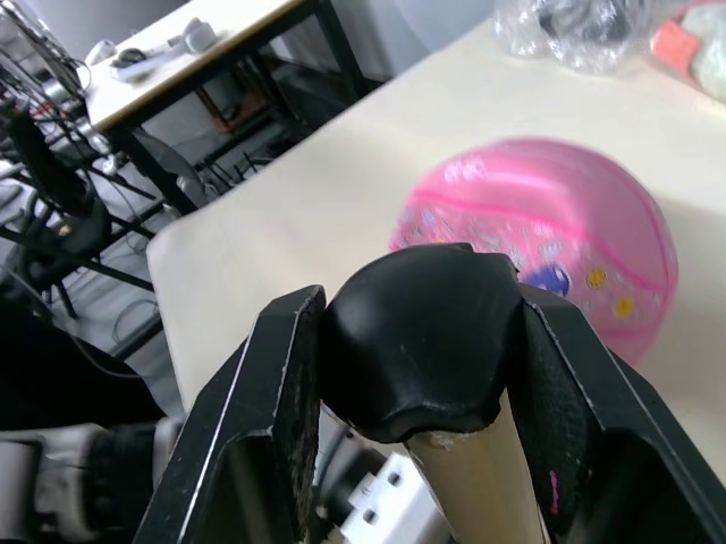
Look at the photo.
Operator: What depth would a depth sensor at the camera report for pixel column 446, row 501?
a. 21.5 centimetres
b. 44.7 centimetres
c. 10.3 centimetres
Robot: c.
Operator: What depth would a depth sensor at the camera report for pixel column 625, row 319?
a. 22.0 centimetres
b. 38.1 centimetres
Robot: a.
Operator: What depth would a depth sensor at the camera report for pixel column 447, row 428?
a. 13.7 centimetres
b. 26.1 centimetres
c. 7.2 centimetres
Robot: c.
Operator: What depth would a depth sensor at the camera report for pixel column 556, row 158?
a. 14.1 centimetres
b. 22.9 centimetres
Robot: b.
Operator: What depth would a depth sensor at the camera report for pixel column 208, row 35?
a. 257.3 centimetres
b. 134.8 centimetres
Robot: b.
